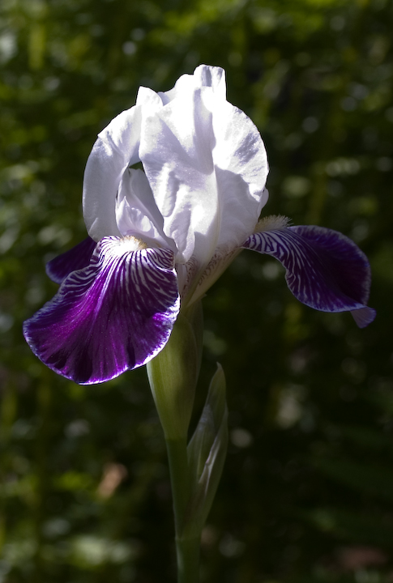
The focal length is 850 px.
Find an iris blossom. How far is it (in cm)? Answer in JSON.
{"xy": [175, 232], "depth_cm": 27.9}
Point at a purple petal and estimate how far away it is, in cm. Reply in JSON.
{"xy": [108, 314], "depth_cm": 26.1}
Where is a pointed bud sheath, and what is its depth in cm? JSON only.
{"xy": [207, 455], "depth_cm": 29.0}
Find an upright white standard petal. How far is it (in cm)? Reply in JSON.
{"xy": [204, 166], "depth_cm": 27.8}
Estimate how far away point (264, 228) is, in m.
0.30
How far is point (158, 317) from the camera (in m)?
0.26
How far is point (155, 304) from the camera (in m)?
0.26
